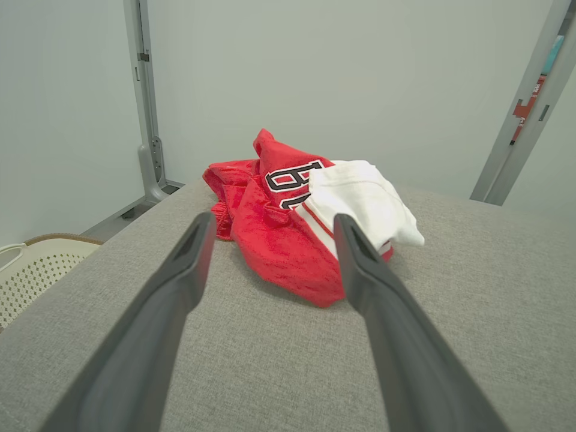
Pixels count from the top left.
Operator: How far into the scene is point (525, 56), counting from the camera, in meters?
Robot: approx. 0.614 m
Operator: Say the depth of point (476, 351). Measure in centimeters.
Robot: approx. 24.0 cm
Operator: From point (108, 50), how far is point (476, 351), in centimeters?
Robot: approx. 88.1 cm
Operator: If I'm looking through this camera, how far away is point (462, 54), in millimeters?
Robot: approx. 641 mm
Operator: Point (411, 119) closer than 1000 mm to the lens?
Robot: yes
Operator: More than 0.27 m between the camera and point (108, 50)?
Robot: yes
